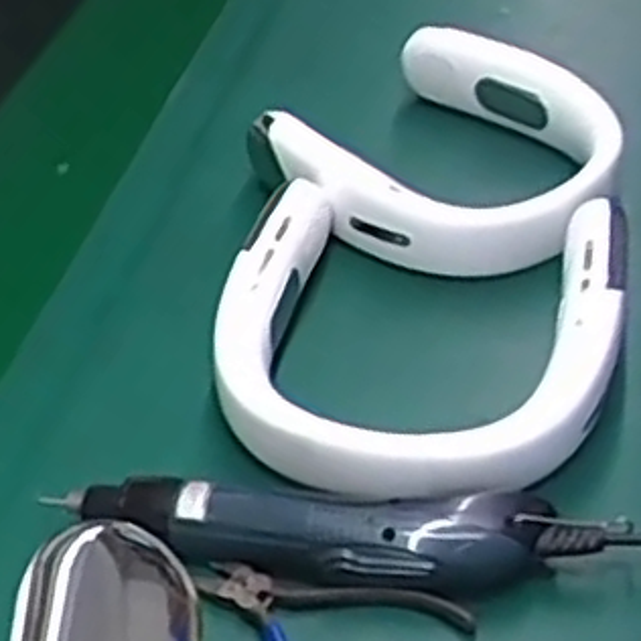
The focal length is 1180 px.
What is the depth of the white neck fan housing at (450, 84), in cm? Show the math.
Edge pixels: (249, 150), (621, 150)
True size: about 23.2 cm
Size in the image = 621 - 249 = 372 px
Depth = focal length * true size / size in the image = 1180 * 23.2 / 372 = 73.6 cm
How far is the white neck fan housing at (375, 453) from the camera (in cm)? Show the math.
Edge pixels: (212, 338), (622, 338)
True size: about 20.4 cm
Size in the image = 622 - 212 = 410 px
Depth = focal length * true size / size in the image = 1180 * 20.4 / 410 = 58.7 cm
